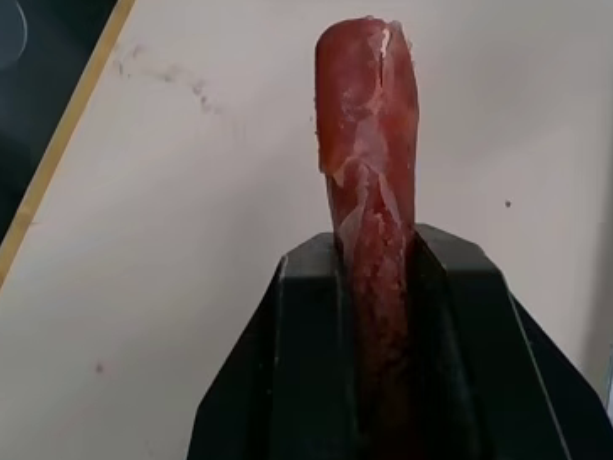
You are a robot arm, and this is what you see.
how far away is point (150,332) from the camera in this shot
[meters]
0.176 m
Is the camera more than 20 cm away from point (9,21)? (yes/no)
yes
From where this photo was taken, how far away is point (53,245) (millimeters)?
184 mm
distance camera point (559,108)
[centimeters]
20.0 cm
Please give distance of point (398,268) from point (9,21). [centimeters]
33.7 cm
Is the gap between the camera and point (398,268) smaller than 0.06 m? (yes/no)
no
